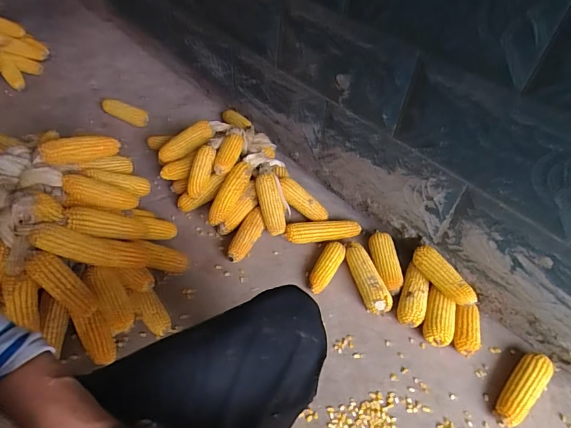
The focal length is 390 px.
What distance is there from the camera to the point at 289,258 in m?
1.05

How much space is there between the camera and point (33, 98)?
1.47m

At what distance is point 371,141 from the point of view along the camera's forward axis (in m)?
0.95

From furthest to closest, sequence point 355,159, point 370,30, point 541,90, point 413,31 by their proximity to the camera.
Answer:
point 355,159
point 370,30
point 413,31
point 541,90

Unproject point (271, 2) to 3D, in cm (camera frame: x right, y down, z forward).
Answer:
(-3.7, -56.7, 105.0)

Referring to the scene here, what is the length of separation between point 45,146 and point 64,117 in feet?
2.24

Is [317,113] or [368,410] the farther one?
[317,113]

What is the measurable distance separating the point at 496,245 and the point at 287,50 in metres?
0.71

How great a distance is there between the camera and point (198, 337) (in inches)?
15.79

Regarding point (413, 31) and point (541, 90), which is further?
point (413, 31)

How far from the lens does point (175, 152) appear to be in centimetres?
115.2

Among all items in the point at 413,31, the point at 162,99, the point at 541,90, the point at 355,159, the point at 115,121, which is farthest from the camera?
the point at 162,99

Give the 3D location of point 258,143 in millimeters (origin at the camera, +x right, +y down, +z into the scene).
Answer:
(-83, -218, 1208)

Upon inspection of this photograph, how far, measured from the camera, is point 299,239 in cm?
106.6

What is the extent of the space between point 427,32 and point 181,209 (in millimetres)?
763

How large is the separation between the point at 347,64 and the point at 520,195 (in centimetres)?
47.0

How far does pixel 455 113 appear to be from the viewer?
76.3cm

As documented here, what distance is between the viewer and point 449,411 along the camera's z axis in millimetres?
814

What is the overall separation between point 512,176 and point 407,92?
269 millimetres

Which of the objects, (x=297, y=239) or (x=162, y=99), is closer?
(x=297, y=239)

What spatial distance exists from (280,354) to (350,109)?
721mm

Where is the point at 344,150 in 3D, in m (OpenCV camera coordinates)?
(0.159, -0.171, 1.056)

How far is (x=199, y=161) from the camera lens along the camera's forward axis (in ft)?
3.52
